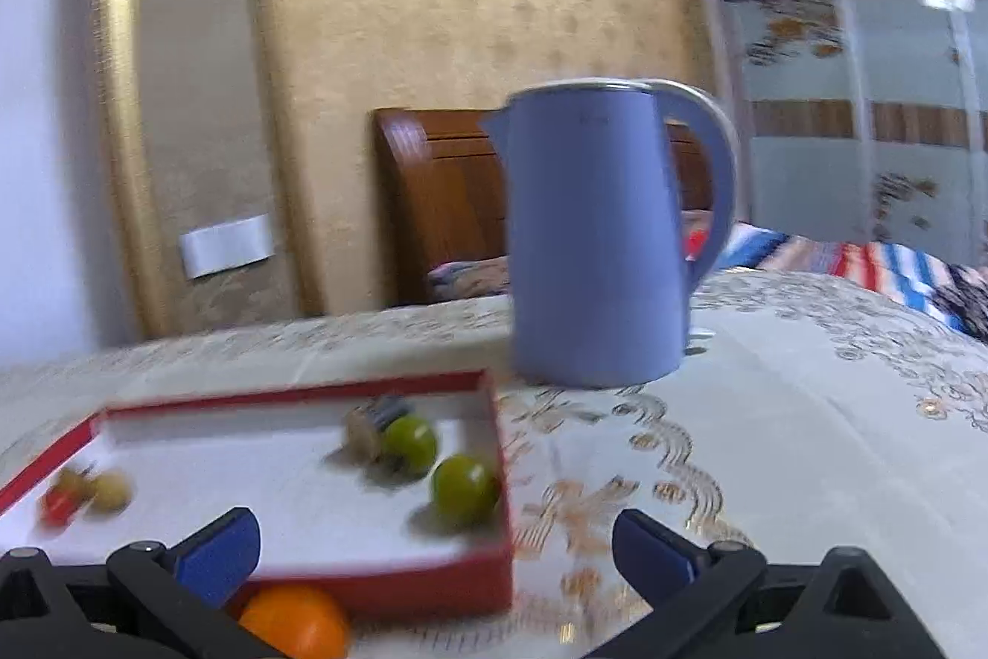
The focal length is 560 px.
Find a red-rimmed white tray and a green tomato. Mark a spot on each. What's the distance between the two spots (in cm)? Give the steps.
Red-rimmed white tray: pixel (345, 529), depth ≈ 27.5 cm
Green tomato: pixel (465, 489), depth ≈ 25.7 cm
Offset across the image ≈ 6.5 cm
Depth offset = 27.5 - 25.7 = 1.8 cm
Straight-line distance = sqrt(offset across the image^2 + depth offset^2) = sqrt(6.5^2 + 1.8^2) = 6.7 cm
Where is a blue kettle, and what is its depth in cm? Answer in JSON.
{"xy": [601, 277], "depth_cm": 38.7}
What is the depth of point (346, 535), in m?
0.270
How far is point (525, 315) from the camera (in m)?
0.433
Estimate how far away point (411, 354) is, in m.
0.529
